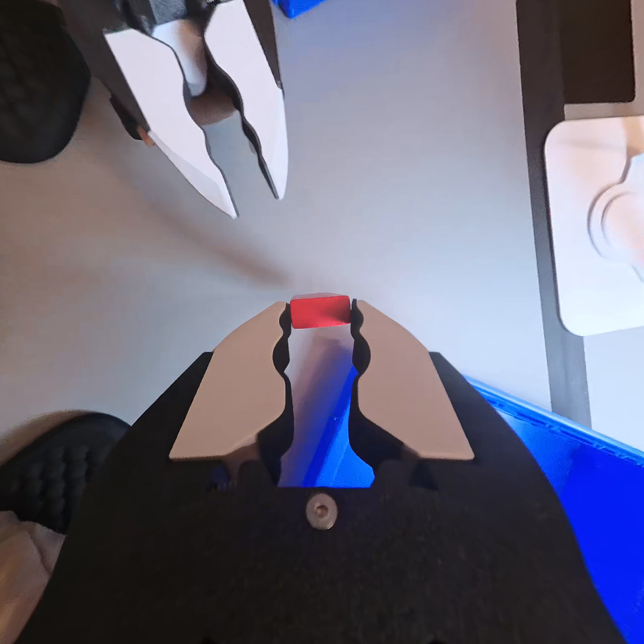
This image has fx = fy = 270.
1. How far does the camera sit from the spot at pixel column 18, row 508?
21.6 centimetres.
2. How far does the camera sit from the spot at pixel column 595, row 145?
28.7 centimetres.
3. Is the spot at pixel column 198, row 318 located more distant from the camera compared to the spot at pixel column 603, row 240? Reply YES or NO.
NO.
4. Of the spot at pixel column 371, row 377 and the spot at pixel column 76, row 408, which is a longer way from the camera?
The spot at pixel column 76, row 408.
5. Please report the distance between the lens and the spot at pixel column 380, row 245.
26.7 centimetres.
